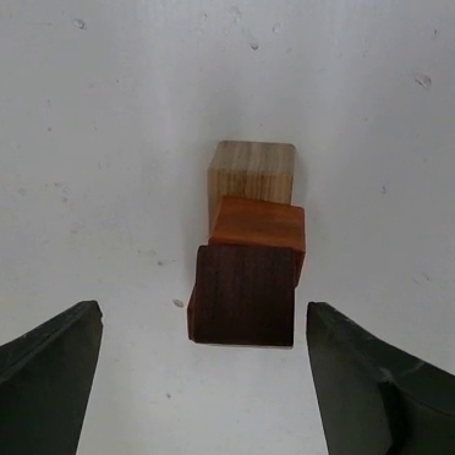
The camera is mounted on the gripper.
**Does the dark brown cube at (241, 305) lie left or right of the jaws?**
right

